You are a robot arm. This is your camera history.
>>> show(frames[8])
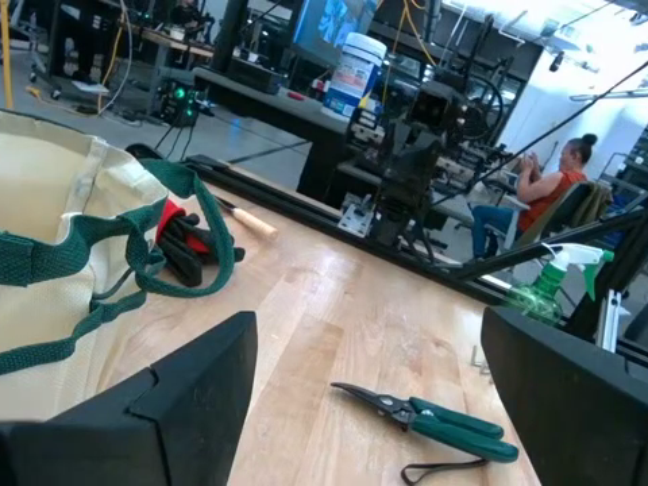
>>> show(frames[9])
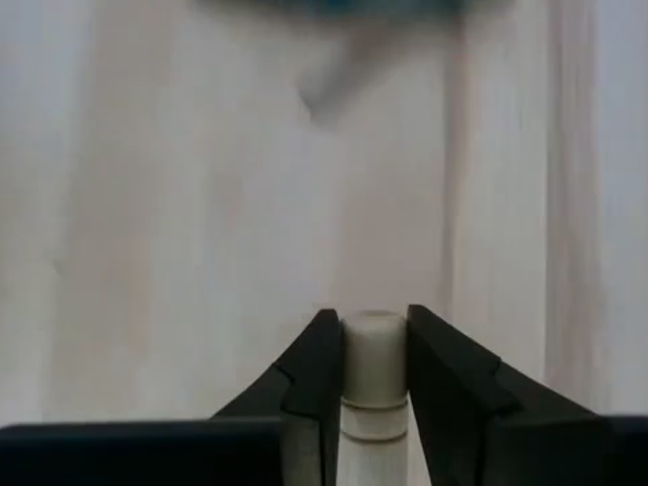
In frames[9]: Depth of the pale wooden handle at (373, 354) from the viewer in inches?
Approx. 3.6 inches.

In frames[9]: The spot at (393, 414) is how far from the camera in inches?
Approx. 3.6 inches.

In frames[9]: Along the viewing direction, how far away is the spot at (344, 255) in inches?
Approx. 7.9 inches.

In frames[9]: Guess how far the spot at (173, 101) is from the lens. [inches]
Approx. 8.6 inches.

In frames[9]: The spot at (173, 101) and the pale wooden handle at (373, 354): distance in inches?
Approx. 7.0 inches.

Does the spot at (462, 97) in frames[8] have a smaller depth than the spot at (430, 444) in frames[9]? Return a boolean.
False

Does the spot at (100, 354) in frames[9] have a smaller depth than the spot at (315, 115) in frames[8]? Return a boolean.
True

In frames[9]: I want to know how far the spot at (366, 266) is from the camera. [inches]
Approx. 7.9 inches.

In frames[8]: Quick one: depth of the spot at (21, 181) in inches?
Approx. 11.4 inches.

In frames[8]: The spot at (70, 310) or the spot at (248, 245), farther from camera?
The spot at (248, 245).

